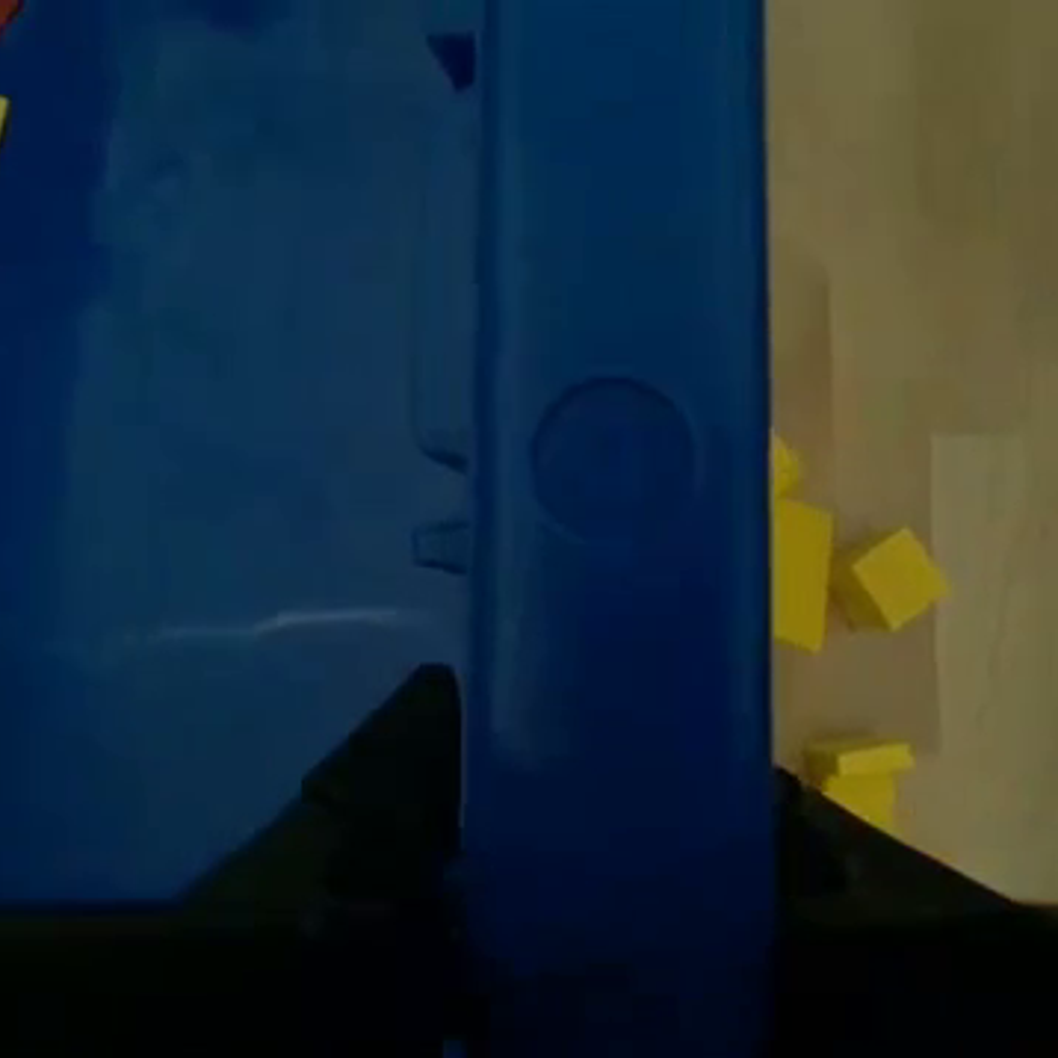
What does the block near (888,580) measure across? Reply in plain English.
About 0.039 meters, judging by the image.
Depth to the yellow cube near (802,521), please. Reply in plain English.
I'd estimate 0.389 meters.
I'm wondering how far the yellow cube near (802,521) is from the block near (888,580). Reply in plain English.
~0.040 meters
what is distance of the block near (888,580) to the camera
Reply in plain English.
It's about 0.373 meters away.
